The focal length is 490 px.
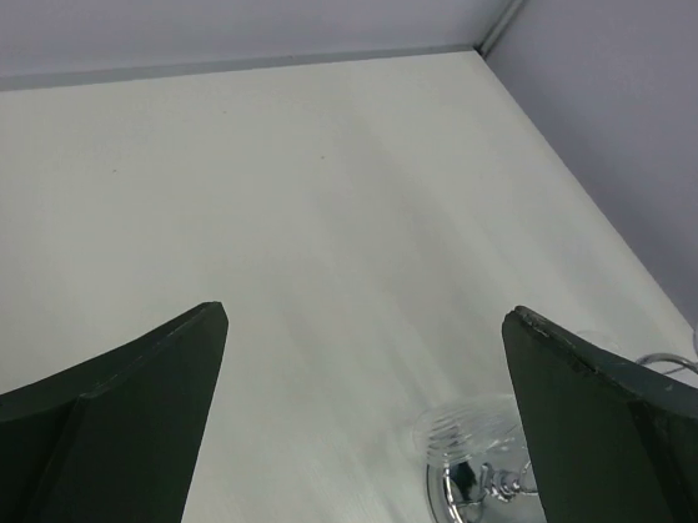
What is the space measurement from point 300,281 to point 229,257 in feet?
0.26

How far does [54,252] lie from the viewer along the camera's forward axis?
1.488 feet

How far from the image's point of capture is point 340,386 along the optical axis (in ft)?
1.61

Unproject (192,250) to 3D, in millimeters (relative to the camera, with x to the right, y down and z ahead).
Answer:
(-161, -12, 505)

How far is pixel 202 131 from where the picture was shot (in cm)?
58.4

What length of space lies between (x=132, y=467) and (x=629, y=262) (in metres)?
0.83

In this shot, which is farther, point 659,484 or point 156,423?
point 156,423

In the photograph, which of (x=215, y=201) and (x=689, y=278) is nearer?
(x=215, y=201)

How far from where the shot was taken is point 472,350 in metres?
0.57

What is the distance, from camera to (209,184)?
0.55 metres

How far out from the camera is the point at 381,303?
0.56 metres

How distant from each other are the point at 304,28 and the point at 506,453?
61.3 cm

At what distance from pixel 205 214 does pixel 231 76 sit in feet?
0.74

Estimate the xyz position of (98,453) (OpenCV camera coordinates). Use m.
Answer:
(-0.042, 0.032, 0.082)

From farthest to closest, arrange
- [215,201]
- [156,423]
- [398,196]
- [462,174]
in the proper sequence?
1. [462,174]
2. [398,196]
3. [215,201]
4. [156,423]

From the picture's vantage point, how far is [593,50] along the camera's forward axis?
31.22 inches

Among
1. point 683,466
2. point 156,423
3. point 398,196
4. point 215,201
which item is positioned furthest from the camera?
point 398,196

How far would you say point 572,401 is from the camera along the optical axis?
0.10 m

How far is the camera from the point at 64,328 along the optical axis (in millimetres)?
426

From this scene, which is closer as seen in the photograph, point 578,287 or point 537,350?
point 537,350

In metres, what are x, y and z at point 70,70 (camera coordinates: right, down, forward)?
(-0.324, -0.222, 0.565)

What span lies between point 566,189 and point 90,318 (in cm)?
71.4

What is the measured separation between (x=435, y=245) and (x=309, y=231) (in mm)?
169
